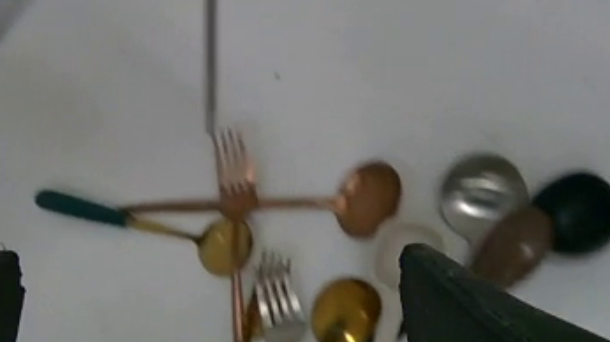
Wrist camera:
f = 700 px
If the gripper moves 7.5 centimetres in the direction it points, is it still short of the silver fork at column 279, row 307, or not?
1. No 2. Yes
Answer:
2
If the gripper moves 14 centimetres in the direction it points, is it still short of the gold spoon at column 369, row 193, or not?
1. No 2. Yes
Answer:
2
Does reaching the gold spoon at column 369, row 193 mean moving the hand left or right?
1. left 2. right
Answer:
2
Is the gripper more to the left than the silver fork at column 279, row 307 is?
1. Yes 2. No
Answer:
1
